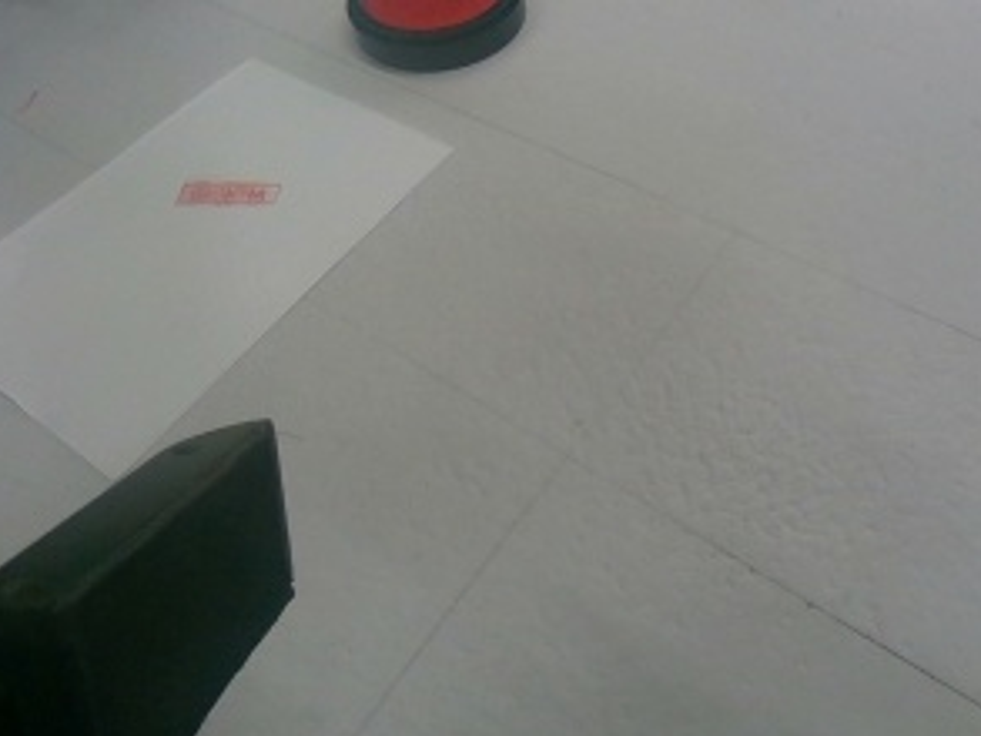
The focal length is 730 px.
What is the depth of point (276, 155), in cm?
25.5
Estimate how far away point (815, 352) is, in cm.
20.3
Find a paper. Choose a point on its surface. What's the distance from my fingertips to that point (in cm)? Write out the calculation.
Where the fingertips would meet: pixel (635, 442), depth ≈ 11.2 cm
Paper: pixel (102, 312), depth ≈ 22.4 cm
Ahead = object depth - fingertip depth = 22.4 - 11.2 = 11.2 cm
Right of the fingertips ≈ -15.6 cm
Down from the fingertips ≈ -3.4 cm
Distance = √(ahead² + right² + down²) = √(11.2² + (-15.6)² + (-3.4)²) = 19.5 cm
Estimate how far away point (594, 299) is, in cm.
21.6
